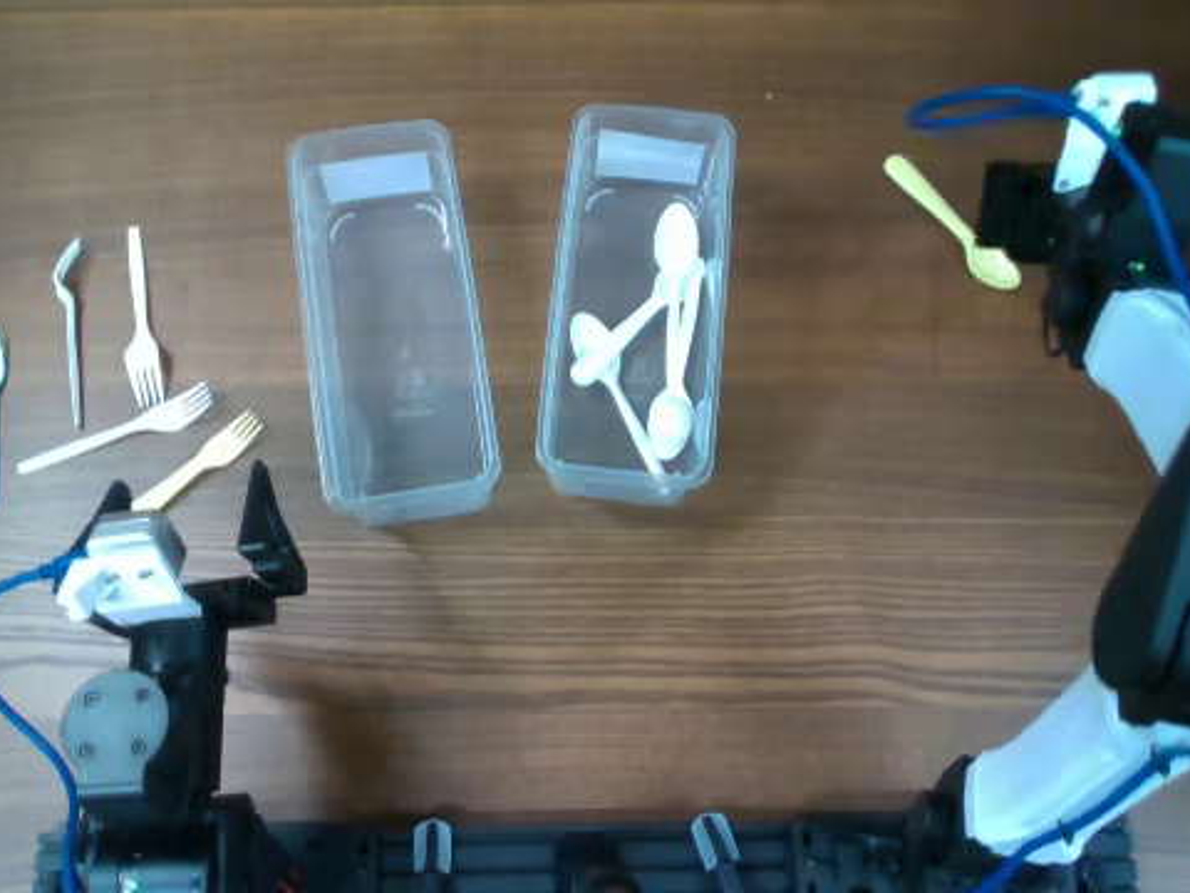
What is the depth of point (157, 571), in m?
0.694
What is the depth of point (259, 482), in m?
0.731
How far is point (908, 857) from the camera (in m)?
0.744
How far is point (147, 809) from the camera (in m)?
0.607
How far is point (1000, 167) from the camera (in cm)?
82.9
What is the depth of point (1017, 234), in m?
0.830
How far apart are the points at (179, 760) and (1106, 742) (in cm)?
48.0
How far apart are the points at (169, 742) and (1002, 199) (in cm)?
68.1
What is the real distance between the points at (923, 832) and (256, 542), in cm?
45.2
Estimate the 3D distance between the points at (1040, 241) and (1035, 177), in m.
0.048
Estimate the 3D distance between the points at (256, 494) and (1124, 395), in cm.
51.4
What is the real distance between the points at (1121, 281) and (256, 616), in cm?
55.8
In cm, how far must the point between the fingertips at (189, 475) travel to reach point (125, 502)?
5.0
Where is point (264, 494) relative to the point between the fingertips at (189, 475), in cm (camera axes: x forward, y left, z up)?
-1.0, -5.2, -1.3
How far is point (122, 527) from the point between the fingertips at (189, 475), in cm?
5.7
